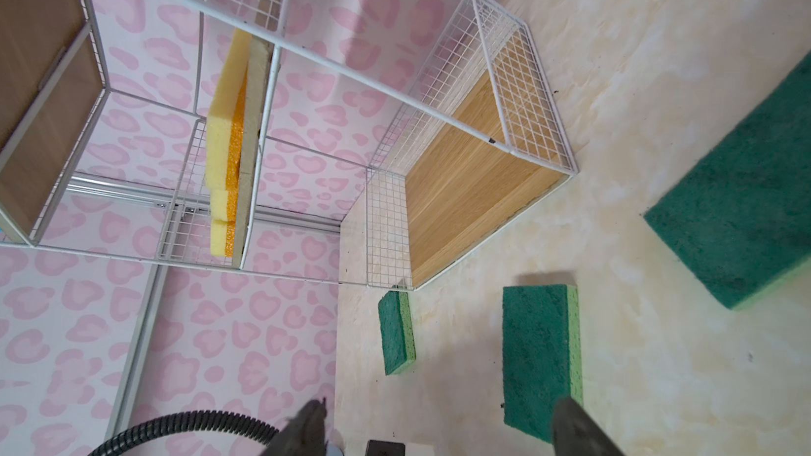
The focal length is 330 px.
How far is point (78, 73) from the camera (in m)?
0.33
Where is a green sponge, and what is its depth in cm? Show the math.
Pixel: (537, 357)
Edge pixels: (502, 363), (581, 363)
Size in pixels = 581 − 502 = 79 px
Real size ≈ 7.1 cm
Depth = focal length × real size ÷ size in pixels = 330 × 7.1 ÷ 79 = 29.7 cm
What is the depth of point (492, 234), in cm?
37.3
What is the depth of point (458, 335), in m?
0.41
